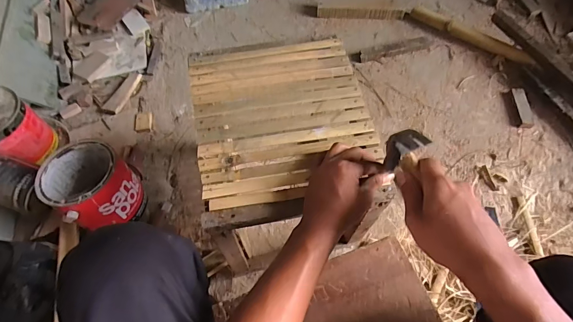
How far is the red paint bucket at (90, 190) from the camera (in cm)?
72.9
